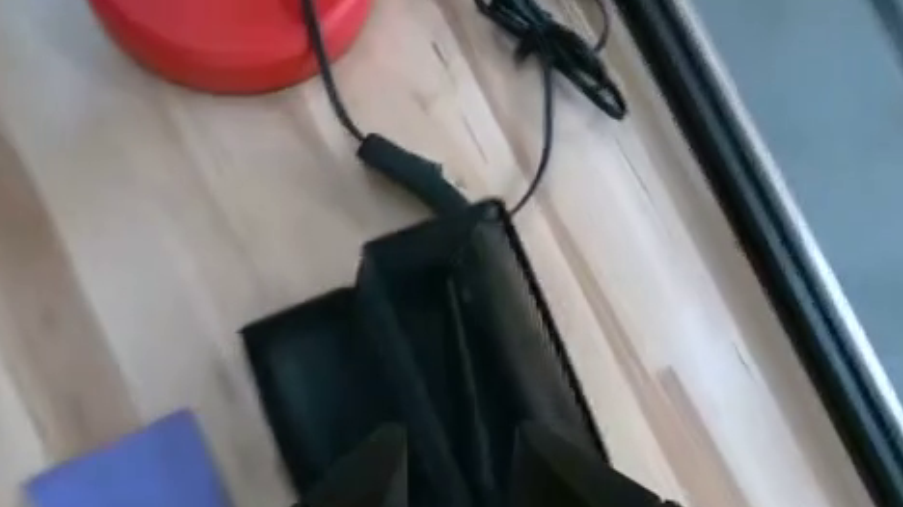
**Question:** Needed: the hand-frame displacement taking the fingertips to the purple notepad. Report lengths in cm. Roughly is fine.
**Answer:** 14 left; 11 down; 14 forward

